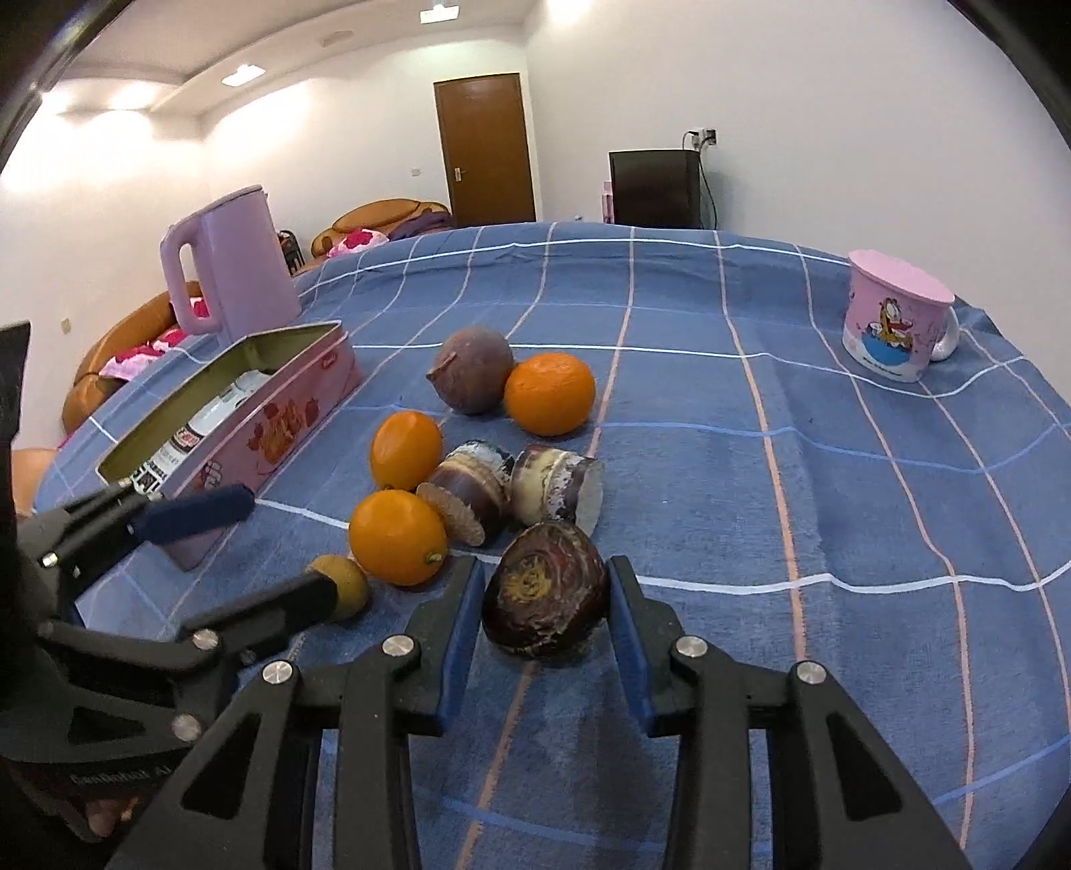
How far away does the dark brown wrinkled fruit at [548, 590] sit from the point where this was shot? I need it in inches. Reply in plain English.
Estimated at 4.1 inches.
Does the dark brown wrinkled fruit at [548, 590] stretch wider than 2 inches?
Nope.
